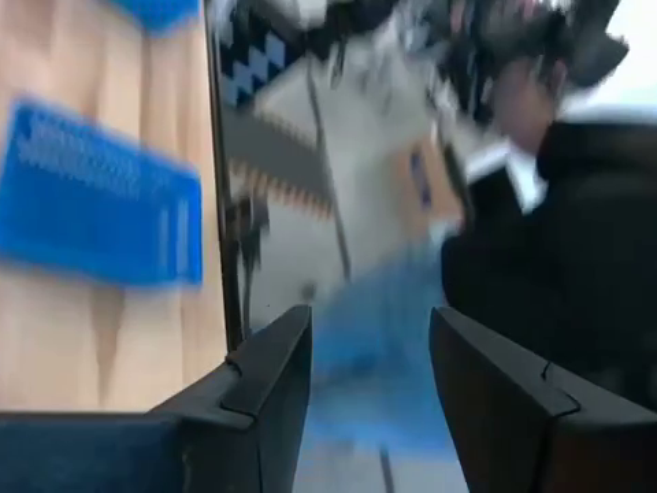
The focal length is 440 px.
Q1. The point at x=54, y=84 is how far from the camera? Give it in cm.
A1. roughly 39.9 cm

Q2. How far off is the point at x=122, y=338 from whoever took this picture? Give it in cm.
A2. roughly 36.6 cm

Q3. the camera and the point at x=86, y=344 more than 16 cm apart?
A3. yes

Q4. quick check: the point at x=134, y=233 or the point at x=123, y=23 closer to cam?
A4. the point at x=134, y=233

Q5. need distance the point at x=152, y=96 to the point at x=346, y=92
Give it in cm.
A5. roughly 221.8 cm

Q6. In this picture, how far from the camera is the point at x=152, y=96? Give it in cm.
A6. roughly 48.8 cm

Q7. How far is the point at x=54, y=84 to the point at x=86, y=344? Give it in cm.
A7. roughly 23.5 cm

